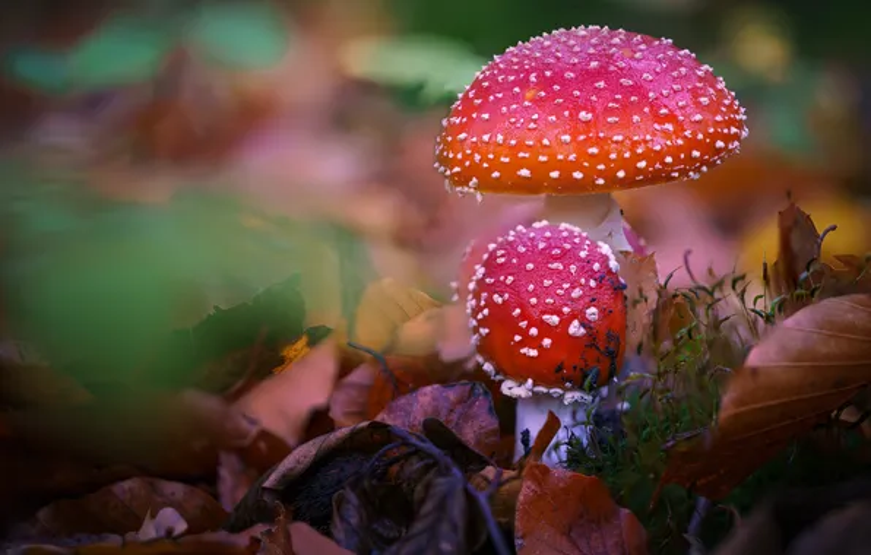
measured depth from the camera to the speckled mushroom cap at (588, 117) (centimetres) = 39.5
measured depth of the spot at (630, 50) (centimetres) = 41.1
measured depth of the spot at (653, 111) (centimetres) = 39.7
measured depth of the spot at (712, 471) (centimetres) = 28.6
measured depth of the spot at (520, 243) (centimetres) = 35.9
